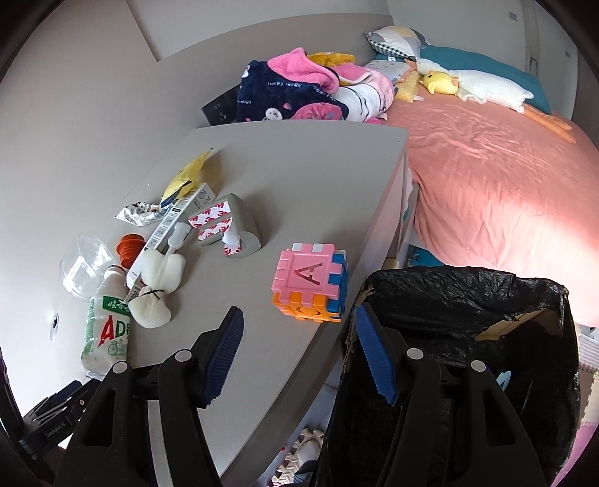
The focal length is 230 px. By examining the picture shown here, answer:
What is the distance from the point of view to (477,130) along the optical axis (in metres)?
0.63

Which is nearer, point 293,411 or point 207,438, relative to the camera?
point 207,438

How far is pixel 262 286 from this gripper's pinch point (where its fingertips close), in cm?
6.1

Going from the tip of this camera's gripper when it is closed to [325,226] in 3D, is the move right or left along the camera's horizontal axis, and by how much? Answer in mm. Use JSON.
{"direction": "right", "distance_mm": 21}

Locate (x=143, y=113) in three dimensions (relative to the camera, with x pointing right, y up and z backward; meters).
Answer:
(-0.344, 0.305, -0.350)

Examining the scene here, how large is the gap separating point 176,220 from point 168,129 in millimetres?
366

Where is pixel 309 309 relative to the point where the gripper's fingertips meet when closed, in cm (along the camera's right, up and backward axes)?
(0.5, 0.3, -0.1)

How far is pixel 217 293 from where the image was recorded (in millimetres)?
189

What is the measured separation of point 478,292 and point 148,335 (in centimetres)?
37.2

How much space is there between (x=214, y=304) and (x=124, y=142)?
1.442ft

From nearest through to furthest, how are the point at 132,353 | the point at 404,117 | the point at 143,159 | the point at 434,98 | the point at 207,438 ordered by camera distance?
the point at 207,438 → the point at 132,353 → the point at 143,159 → the point at 404,117 → the point at 434,98

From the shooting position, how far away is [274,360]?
146mm

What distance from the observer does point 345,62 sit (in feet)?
1.94

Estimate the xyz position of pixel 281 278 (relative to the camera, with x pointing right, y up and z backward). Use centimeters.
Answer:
(-1.1, -1.6, -13.5)

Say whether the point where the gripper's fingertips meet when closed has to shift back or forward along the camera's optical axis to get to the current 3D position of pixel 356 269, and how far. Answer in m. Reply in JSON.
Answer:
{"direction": "forward", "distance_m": 0.056}

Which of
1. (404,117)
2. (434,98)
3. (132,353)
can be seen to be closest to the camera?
(132,353)

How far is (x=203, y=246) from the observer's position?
22.2 cm

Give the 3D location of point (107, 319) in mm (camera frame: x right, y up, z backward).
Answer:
(-197, -70, -167)

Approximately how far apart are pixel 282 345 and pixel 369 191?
0.15 meters

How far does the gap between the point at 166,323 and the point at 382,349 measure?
7.60 inches

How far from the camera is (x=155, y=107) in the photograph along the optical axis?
36.6cm

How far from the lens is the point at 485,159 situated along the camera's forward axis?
0.54m

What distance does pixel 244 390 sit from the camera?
138 mm

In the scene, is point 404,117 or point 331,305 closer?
point 331,305

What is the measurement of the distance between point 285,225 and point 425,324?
0.25 metres

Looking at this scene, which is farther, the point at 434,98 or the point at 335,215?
the point at 434,98

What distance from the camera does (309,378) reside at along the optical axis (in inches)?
6.79
